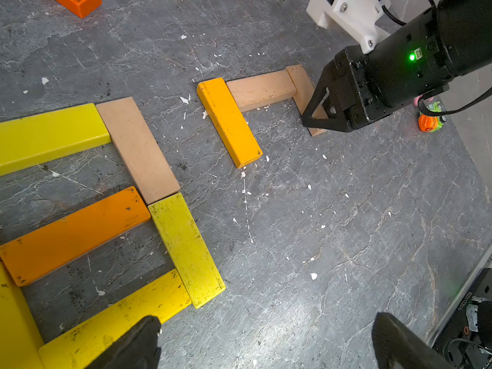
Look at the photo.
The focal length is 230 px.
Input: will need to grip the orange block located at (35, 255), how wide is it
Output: 2.8 cm
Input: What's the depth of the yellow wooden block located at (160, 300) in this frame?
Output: 17.8 cm
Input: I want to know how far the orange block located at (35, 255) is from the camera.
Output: 15.5 cm
